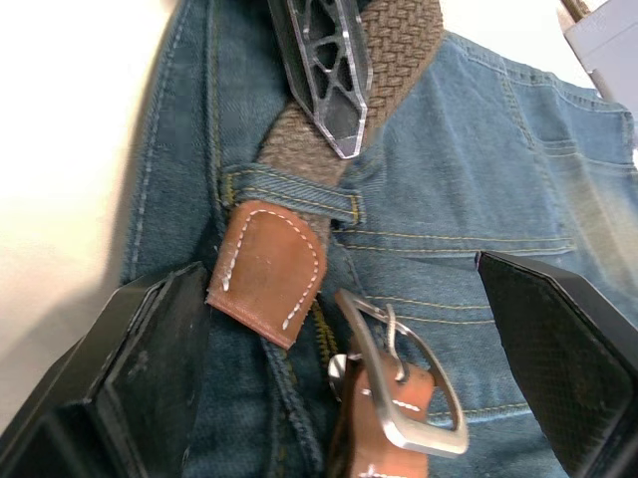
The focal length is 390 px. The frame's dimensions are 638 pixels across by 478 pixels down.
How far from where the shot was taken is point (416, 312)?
149 mm

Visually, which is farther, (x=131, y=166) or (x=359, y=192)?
(x=359, y=192)

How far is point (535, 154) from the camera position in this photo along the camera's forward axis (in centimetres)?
29.8

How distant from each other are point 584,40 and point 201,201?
23.21 inches

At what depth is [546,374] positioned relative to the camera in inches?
2.87

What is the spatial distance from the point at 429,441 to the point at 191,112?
11.6 cm

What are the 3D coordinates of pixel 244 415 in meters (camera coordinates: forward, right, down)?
(0.097, -0.019, 0.045)

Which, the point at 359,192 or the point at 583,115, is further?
the point at 583,115

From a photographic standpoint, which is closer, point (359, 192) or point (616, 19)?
point (359, 192)

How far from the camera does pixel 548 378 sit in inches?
2.84

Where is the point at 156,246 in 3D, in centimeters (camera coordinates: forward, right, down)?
(10.5, -4.4, 0.3)

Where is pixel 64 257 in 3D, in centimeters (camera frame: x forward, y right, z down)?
(10.3, -6.8, 0.6)

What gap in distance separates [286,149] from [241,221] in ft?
0.115

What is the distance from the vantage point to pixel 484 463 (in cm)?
13.8

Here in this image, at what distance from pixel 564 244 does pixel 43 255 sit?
0.289 m

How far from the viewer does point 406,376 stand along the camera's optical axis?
0.102 m

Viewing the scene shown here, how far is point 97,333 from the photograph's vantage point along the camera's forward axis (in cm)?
6.3

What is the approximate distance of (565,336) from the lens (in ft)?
0.220

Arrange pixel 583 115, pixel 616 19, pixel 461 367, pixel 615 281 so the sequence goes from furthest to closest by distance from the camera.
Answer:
1. pixel 616 19
2. pixel 583 115
3. pixel 615 281
4. pixel 461 367

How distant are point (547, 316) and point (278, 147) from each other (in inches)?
3.54

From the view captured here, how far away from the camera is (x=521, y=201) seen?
25.4 cm

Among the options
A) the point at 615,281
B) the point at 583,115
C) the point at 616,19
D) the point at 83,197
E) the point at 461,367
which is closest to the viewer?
the point at 83,197

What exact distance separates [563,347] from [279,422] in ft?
0.222
